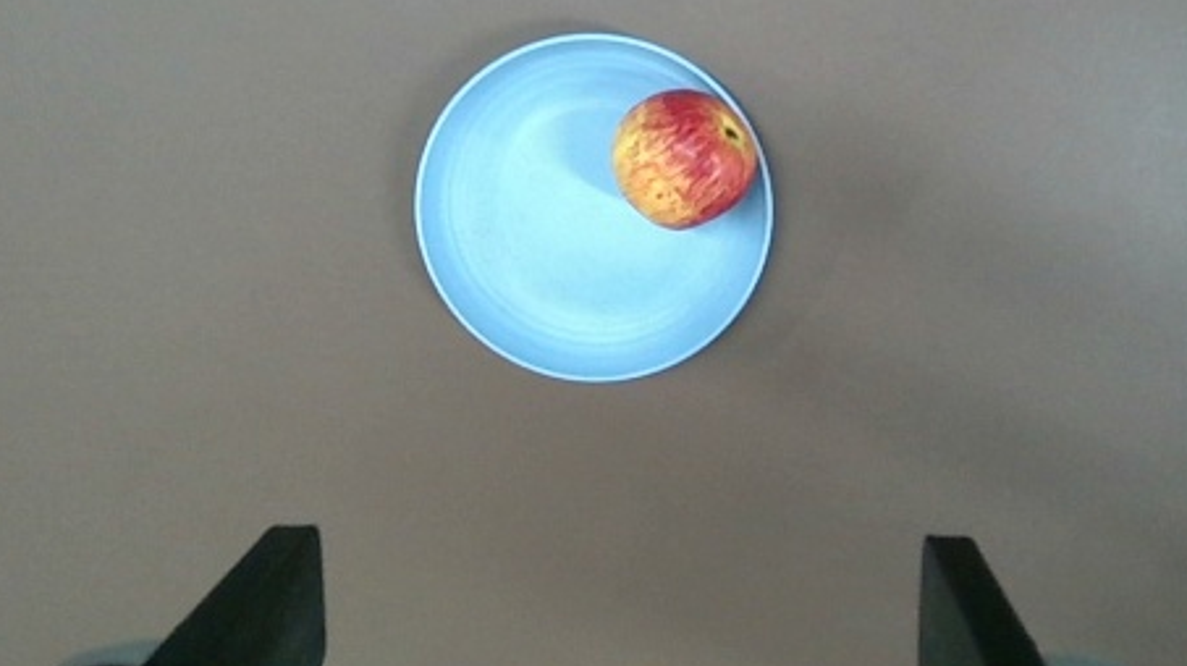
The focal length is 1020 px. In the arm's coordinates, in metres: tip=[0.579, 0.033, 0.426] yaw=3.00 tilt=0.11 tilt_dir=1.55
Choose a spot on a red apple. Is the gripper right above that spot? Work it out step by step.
Red apple: pixel (687, 156)
Spot straight below the gripper: (656, 197)
Gap right in the picture ~ 0.016 m
Gap up in the picture ~ 0.021 m
Picture right, in the arm's axes = (cos(yaw), sin(yaw)) = (cos(3.00), sin(3.00)) = (-0.990, 0.141)
Picture up, in the arm's axes = (-sin(yaw), cos(yaw)) = (-0.141, -0.990)
Move = gap right * picture right + gap up * picture up = 0.016 * (-0.990, 0.141) + 0.021 * (-0.141, -0.990) = (-0.019, -0.019) m
Target = tip + move = (0.579, 0.033) + (-0.019, -0.019) = (0.560, 0.014) m
Length of the move = sqrt((-0.019)**2 + (-0.019)**2) = 0.027 m
Lined up (within 0.02 m)? 0.027 >= 0.02, so no
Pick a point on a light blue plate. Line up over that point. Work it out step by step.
Light blue plate: pixel (527, 258)
Spot straight below the gripper: (656, 197)
Gap right in the picture ~ -0.077 m
Gap up in the picture ~ -0.046 m
Picture right, in the arm's axes = (cos(yaw), sin(yaw)) = (cos(3.00), sin(3.00)) = (-0.990, 0.141)
Picture up, in the arm's axes = (-sin(yaw), cos(yaw)) = (-0.141, -0.990)
Move = gap right * picture right + gap up * picture up = -0.077 * (-0.990, 0.141) + (-0.046) * (-0.141, -0.990) = (0.083, 0.035) m
Target = tip + move = (0.579, 0.033) + (0.083, 0.035) = (0.662, 0.068) m
Length of the move = sqrt(0.083**2 + 0.035**2) = 0.090 m
Lined up before moving (within 0.02 m)? 0.090 >= 0.02, so no
